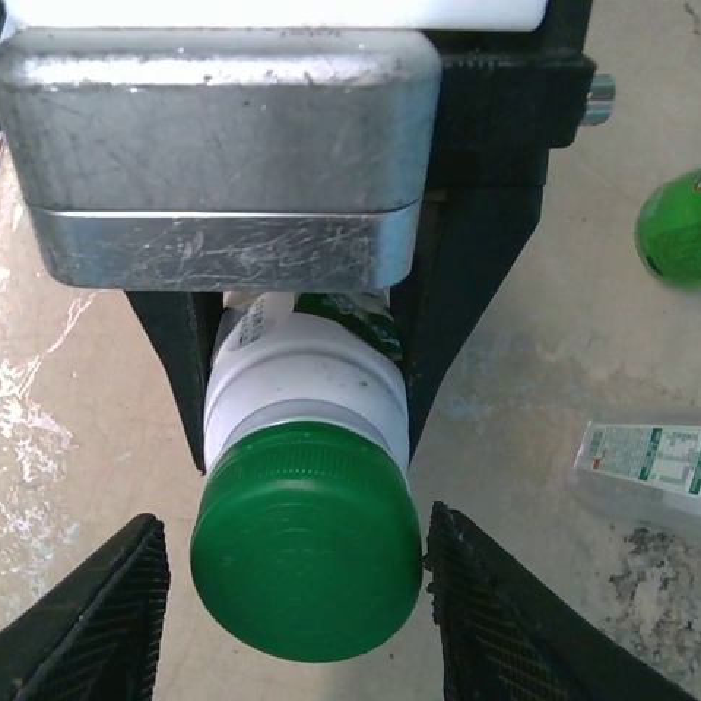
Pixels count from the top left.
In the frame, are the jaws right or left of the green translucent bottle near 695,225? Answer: left
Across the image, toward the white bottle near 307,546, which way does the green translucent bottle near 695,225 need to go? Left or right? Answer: left
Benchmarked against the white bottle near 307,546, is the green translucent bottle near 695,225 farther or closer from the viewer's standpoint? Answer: farther
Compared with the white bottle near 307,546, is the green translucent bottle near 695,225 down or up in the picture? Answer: up
